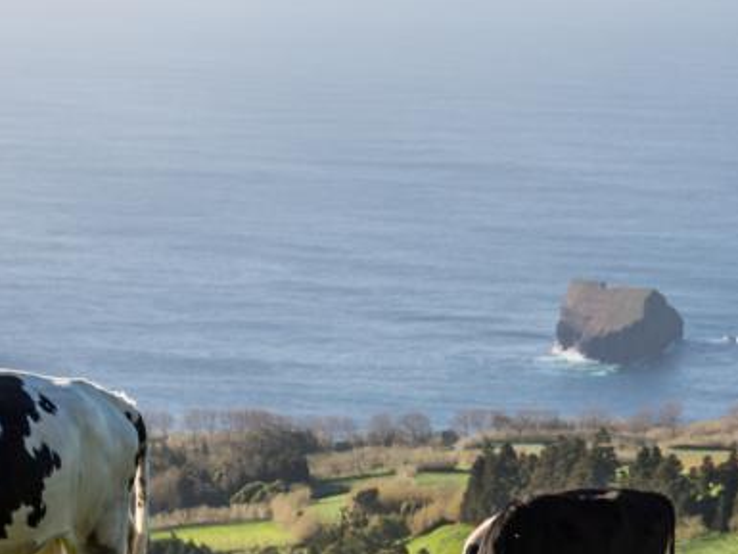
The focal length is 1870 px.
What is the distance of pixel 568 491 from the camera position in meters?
21.4

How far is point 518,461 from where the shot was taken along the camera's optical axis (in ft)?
252

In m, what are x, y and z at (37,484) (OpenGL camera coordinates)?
(-2.26, -1.42, -12.92)

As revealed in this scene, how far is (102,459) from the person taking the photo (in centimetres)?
1341

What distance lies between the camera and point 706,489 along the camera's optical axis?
208 ft

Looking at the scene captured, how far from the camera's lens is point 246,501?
2971 inches

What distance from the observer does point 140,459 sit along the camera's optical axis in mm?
14220

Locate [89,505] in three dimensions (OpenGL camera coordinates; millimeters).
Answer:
(-1972, -1618, -13353)

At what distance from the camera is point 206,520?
2850 inches

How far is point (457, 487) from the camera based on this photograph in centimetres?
7467

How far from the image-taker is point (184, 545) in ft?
193
